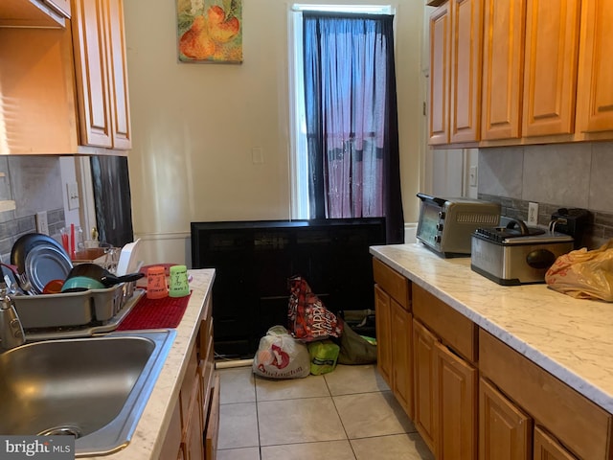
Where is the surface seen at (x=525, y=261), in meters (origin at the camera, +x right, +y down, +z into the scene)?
(0.80, 0.11, 1.78)

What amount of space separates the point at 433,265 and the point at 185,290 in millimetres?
1108

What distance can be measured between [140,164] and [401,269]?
6.80ft

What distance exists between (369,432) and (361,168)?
182cm

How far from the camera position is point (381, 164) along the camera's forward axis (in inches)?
140

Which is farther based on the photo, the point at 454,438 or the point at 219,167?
the point at 219,167

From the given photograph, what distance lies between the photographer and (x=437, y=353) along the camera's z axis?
76.1 inches

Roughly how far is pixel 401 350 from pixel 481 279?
2.08 feet

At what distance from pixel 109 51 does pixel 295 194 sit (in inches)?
72.9

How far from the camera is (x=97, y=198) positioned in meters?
2.79

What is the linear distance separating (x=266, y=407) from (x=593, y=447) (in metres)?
1.91

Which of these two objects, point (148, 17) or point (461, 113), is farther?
point (148, 17)

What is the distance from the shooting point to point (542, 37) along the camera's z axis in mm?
1703

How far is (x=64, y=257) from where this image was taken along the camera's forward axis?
1.81m

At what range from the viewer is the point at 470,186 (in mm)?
2928

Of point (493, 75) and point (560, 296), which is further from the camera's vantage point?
point (493, 75)

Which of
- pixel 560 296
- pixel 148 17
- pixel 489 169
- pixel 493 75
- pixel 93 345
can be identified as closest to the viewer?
pixel 93 345

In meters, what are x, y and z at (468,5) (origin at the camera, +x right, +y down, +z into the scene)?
(0.72, -1.00, 2.17)

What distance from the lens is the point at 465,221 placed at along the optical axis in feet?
7.55

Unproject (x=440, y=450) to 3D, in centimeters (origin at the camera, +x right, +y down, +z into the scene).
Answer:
(53, 88, 195)

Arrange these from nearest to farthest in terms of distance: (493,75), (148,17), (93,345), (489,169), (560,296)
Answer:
(93,345), (560,296), (493,75), (489,169), (148,17)

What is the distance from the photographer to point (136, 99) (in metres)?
3.34

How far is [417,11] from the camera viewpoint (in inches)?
138
